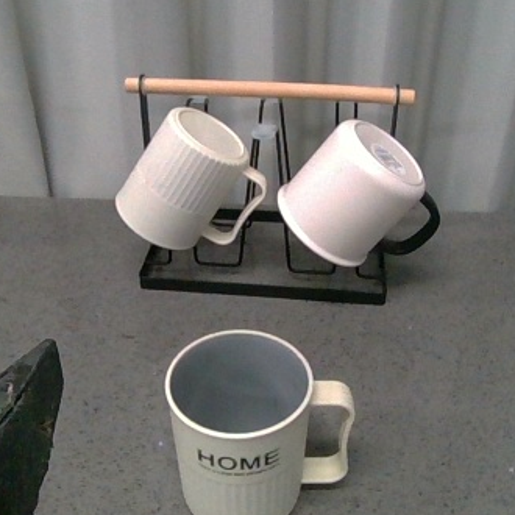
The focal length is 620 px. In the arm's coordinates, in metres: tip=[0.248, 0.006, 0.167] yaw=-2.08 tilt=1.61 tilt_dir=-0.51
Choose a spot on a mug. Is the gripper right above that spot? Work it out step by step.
Mug: pixel (244, 389)
Going straight down, the gripper lands: below the image
Offset right in the image ≈ -0.022 m
Offset up in the image ≈ 0.230 m
Image right, in the arm's axes = (cos(yaw), sin(yaw)) = (cos(-2.08), sin(-2.08)) = (-0.487, -0.873)
Image up, in the arm's axes = (-sin(yaw), cos(yaw)) = (0.873, -0.487)
Move = offset right * image right + offset up * image up = -0.022 * (-0.487, -0.873) + 0.230 * (0.873, -0.487) = (0.212, -0.093) m
New position = tip + move = (0.248, 0.006) + (0.212, -0.093) = (0.460, -0.087) m
Distance to move = sqrt(0.212^2 + (-0.093)^2) = 0.232 m
Lined up (within 0.02 m)? 0.232 >= 0.02, so no
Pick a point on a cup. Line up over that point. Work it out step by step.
Cup: pixel (195, 158)
Going straight down, the gripper lands: below the image
Offset right in the image ≈ -0.058 m
Offset up in the image ≈ 0.371 m
Image right, in the arm's axes = (cos(yaw), sin(yaw)) = (cos(-2.08), sin(-2.08)) = (-0.487, -0.873)
Image up, in the arm's axes = (-sin(yaw), cos(yaw)) = (0.873, -0.487)
Move = offset right * image right + offset up * image up = -0.058 * (-0.487, -0.873) + 0.371 * (0.873, -0.487) = (0.352, -0.130) m
New position = tip + move = (0.248, 0.006) + (0.352, -0.130) = (0.600, -0.124) m
Distance to move = sqrt(0.352^2 + (-0.130)^2) = 0.375 m
Already lined up (within 0.02 m)? 0.375 >= 0.02, so no
